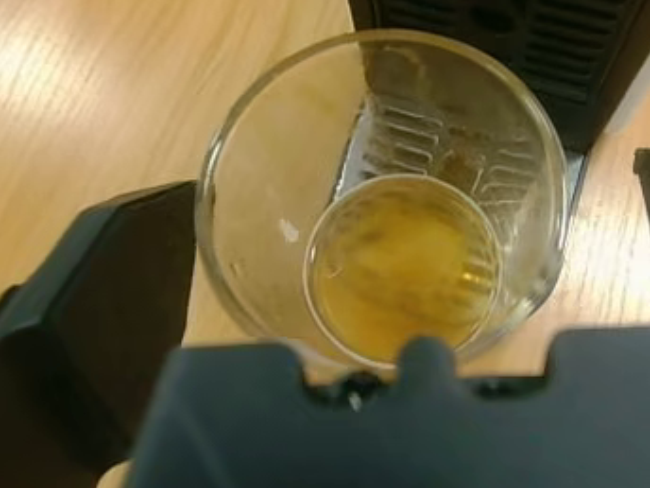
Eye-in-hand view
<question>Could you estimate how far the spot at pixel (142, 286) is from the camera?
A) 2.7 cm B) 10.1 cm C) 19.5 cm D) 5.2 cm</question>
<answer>B</answer>
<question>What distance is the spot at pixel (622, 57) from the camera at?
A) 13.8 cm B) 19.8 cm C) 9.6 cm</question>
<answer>A</answer>
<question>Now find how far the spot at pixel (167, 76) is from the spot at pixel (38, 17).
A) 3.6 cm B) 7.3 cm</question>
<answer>B</answer>
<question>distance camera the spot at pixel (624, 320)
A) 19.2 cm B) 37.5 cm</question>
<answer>A</answer>
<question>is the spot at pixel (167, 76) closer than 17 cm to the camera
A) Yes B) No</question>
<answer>B</answer>
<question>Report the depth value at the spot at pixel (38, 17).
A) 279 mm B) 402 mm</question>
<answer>A</answer>
